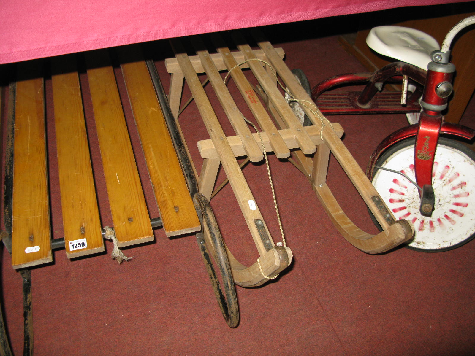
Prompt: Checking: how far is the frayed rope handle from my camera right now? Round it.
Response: 4 feet

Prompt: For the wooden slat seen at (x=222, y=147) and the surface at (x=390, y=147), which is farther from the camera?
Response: the surface at (x=390, y=147)

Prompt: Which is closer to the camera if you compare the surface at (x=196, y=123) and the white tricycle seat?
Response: the white tricycle seat

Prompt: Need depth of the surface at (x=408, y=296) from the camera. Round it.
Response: 5 feet

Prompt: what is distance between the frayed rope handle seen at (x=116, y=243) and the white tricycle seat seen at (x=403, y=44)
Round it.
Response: 3 feet

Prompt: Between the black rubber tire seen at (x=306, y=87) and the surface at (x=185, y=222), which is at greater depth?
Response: the black rubber tire seen at (x=306, y=87)

